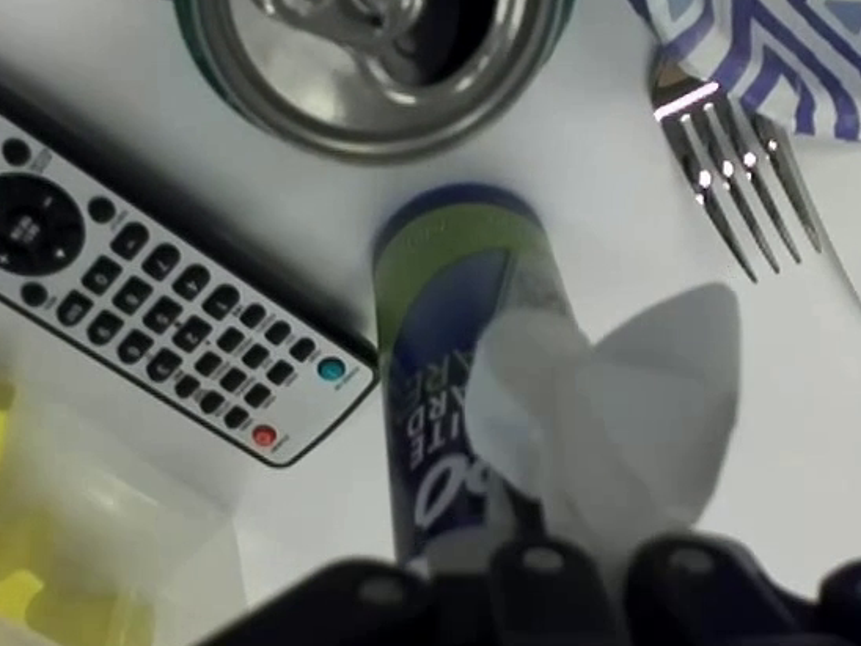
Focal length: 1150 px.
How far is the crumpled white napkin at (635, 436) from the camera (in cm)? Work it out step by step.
Real span ~ 3.6 cm
Opposite edges: (466, 434), (730, 438)
Apparent span = sqrt((730 - 466)**2 + (438 - 434)**2) = 264 px
Depth = focal length * real span / apparent span = 1150 * 3.6 / 264 = 15.7 cm
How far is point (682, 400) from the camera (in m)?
0.158
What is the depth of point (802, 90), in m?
0.257
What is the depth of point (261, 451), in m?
0.340
